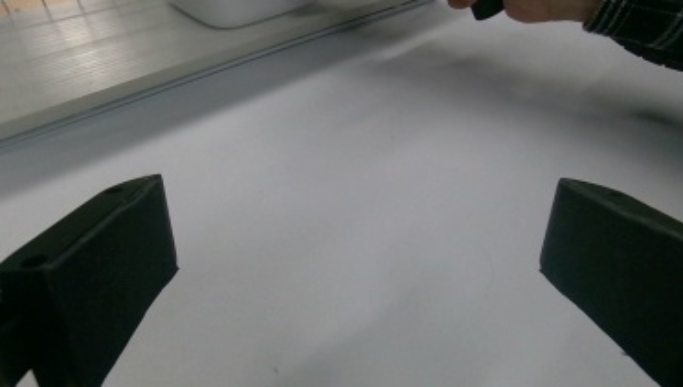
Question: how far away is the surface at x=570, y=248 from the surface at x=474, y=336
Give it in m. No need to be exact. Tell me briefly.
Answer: The surface at x=474, y=336 and the surface at x=570, y=248 sit about 0.08m from each other.

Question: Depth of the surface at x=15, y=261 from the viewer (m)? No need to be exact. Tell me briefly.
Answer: Along the camera's viewing axis, the surface at x=15, y=261 is 0.06m out.

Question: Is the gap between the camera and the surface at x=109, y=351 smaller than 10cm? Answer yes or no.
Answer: yes

